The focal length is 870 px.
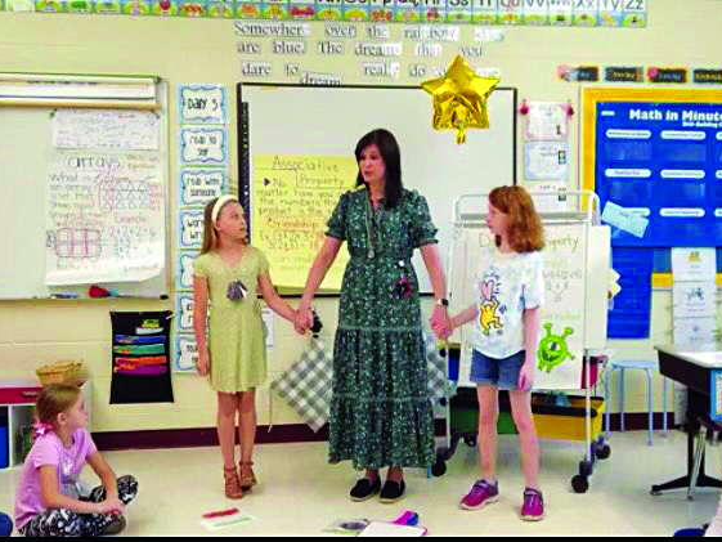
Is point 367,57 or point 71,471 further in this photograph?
point 367,57

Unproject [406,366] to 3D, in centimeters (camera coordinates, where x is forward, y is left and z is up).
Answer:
(362, -19, -40)

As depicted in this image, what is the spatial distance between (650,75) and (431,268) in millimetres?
2104

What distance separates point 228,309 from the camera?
3.69 meters

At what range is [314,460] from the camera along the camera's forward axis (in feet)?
14.5

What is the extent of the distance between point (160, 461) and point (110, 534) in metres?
1.16

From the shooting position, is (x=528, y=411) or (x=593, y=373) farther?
(x=593, y=373)

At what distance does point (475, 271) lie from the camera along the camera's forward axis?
3.96 metres

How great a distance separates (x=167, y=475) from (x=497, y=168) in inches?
93.6

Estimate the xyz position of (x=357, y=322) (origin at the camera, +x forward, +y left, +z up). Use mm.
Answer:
(3649, 16, -217)

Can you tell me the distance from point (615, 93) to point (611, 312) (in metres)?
1.24

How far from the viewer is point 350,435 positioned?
3.71m

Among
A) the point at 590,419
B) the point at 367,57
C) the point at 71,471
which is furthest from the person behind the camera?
the point at 367,57

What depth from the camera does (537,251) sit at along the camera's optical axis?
3425 millimetres

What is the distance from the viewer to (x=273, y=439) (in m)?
4.78

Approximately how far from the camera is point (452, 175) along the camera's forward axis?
478cm

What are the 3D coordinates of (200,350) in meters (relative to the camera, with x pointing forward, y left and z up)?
(3.68, 0.68, -0.34)

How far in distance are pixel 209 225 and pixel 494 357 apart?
4.35 feet

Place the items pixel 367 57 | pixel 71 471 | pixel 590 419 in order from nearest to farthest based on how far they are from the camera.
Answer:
pixel 71 471 < pixel 590 419 < pixel 367 57

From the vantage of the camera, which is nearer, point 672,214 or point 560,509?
point 560,509

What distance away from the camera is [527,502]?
347 centimetres

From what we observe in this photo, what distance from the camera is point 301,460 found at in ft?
14.4

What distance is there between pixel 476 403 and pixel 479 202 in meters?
1.17
